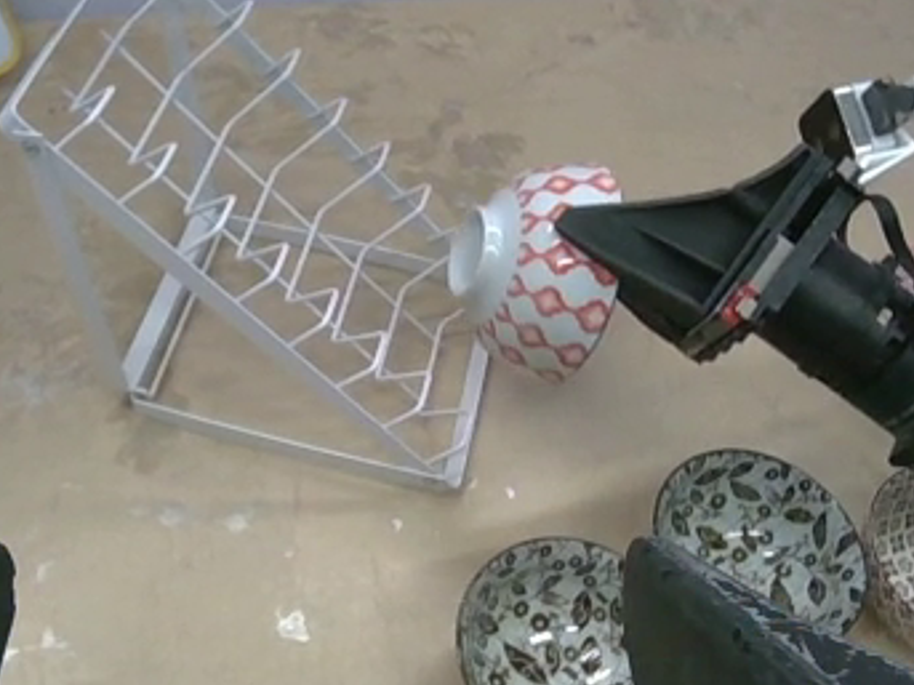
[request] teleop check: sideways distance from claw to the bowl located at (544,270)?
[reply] right by 9.0 cm
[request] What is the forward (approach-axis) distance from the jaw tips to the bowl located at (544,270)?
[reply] 28.6 cm
